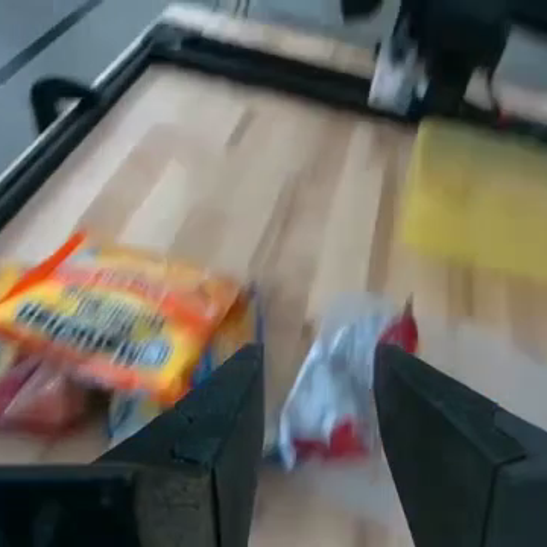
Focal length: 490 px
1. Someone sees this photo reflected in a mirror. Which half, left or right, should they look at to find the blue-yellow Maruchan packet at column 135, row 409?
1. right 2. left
1
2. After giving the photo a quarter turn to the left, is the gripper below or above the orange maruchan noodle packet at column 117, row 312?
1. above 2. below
1
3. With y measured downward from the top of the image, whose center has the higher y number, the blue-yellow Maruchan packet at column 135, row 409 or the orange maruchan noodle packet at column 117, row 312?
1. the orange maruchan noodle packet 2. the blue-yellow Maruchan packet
2
